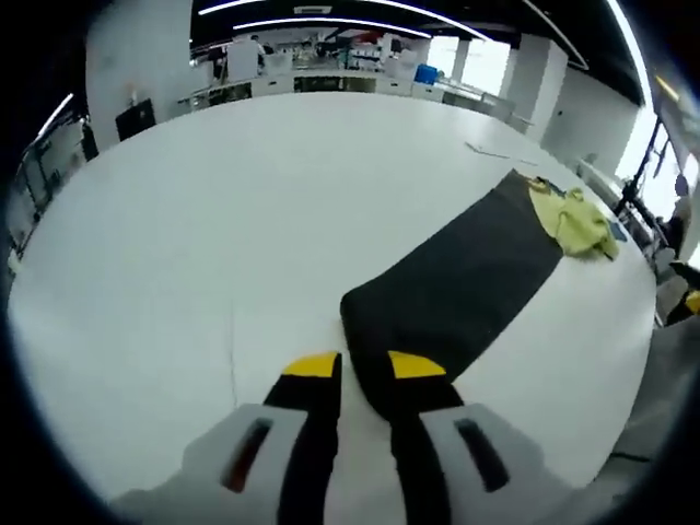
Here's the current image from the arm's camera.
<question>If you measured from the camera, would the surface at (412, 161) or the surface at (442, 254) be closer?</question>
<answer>the surface at (442, 254)</answer>
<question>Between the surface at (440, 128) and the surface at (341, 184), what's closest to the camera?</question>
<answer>the surface at (341, 184)</answer>
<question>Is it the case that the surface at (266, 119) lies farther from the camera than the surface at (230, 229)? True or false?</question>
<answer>true</answer>
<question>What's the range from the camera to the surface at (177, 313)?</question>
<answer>5.4 inches</answer>
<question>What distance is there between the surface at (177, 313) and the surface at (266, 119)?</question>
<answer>19.3 inches</answer>
